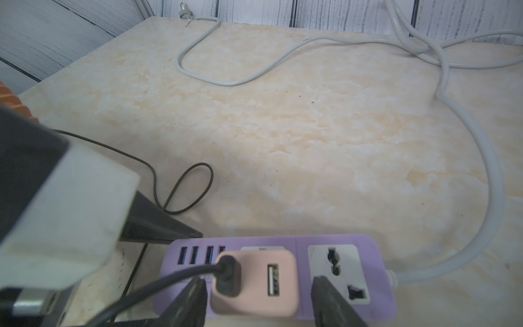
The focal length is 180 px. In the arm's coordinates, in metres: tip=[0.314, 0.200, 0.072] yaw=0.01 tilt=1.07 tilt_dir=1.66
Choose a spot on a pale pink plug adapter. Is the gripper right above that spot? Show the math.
Pale pink plug adapter: at (267, 296)
Going straight down, the gripper lands at: (259, 276)
Offset right in the picture ≈ 0.006 m
Offset up in the picture ≈ -0.009 m
Picture right, in the arm's axes = (cos(yaw), sin(yaw)) = (cos(0.01), sin(0.01)) = (1.000, 0.010)
Picture up, in the arm's axes = (-sin(yaw), cos(yaw)) = (-0.010, 1.000)
Move = offset right · picture right + offset up · picture up = 0.006 · (1.000, 0.010) + (-0.009) · (-0.010, 1.000) = (0.006, -0.009) m
New position = tip + move = (0.314, 0.200) + (0.006, -0.009) = (0.320, 0.191) m
Length of the move = √(0.006² + (-0.009)²) = 0.011 m
Lined up (within 0.02 m)? 0.011 < 0.02, so yes
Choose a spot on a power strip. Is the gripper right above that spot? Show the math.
Power strip: at (344, 257)
Going straight down, the gripper lands at: (259, 276)
Offset right in the picture ≈ 0.049 m
Offset up in the picture ≈ 0.011 m
Picture right, in the arm's axes = (cos(yaw), sin(yaw)) = (cos(0.01), sin(0.01)) = (1.000, 0.010)
Picture up, in the arm's axes = (-sin(yaw), cos(yaw)) = (-0.010, 1.000)
Move = offset right · picture right + offset up · picture up = 0.049 · (1.000, 0.010) + 0.011 · (-0.010, 1.000) = (0.049, 0.011) m
New position = tip + move = (0.314, 0.200) + (0.049, 0.011) = (0.363, 0.211) m
Length of the move = √(0.049² + 0.011²) = 0.050 m
Lined up (within 0.02 m)? 0.050 ≥ 0.02, so no
